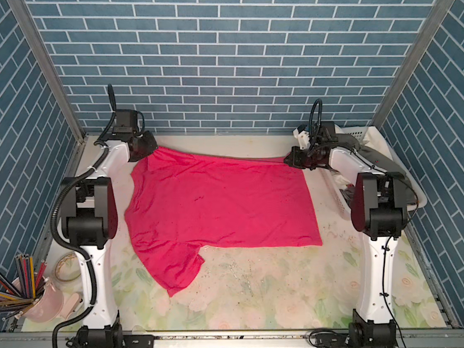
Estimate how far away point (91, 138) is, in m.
1.233
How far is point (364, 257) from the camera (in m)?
0.661
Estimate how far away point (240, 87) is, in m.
1.101
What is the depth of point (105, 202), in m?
0.585
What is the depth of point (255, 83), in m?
1.084
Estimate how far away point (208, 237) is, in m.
0.985
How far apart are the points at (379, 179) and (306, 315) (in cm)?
41.7
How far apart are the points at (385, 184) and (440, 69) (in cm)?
49.3
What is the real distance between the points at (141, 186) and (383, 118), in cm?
95.5
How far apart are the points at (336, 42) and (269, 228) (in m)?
0.631
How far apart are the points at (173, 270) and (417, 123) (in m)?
0.900
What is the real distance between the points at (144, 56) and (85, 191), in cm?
56.7
